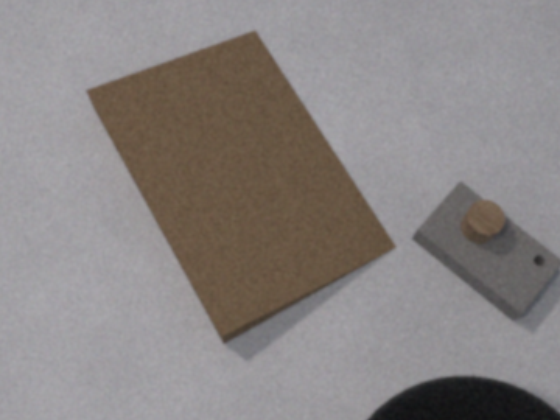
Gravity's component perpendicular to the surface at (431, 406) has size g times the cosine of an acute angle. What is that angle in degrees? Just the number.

79

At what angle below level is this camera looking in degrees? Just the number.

70

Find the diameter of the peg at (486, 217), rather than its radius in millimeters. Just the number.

18

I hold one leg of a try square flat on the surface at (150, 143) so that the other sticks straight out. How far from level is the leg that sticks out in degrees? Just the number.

79

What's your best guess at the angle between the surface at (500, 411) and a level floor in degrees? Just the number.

80

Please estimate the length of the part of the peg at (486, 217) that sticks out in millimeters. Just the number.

15

